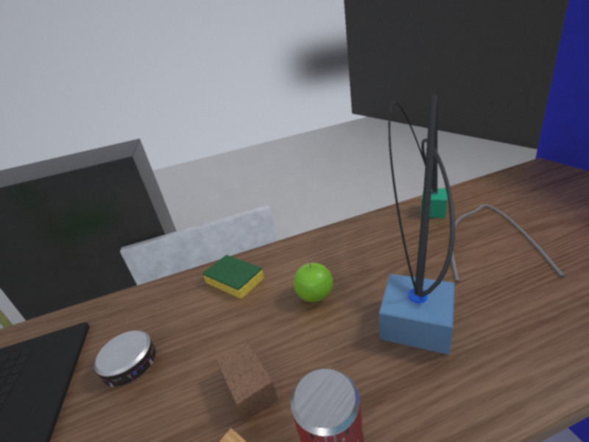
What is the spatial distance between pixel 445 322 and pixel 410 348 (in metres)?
0.072

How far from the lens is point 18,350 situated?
588 mm

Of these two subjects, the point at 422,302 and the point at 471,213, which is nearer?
the point at 422,302

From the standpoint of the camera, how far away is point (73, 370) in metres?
0.537

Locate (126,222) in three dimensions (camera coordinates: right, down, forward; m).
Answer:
(-0.883, 0.006, 1.715)

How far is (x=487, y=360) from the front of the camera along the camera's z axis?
443mm

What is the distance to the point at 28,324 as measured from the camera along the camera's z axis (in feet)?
2.185

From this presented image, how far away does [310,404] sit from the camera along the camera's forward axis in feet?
1.002

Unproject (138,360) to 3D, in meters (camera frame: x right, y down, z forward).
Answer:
(-0.238, 0.213, 0.499)

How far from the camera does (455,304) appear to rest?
1.756 ft

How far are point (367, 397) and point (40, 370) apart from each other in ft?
1.729

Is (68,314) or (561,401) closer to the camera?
(561,401)

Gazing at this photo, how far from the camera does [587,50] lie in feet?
2.520

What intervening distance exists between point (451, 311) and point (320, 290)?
20.3 cm

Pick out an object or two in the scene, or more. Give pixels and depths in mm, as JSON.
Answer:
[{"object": "can", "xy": [125, 358], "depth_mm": 502}, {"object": "sponge", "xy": [233, 275], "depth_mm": 651}]

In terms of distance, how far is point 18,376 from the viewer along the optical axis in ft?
1.755

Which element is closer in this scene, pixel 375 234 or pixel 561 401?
pixel 561 401

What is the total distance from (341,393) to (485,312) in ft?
1.069
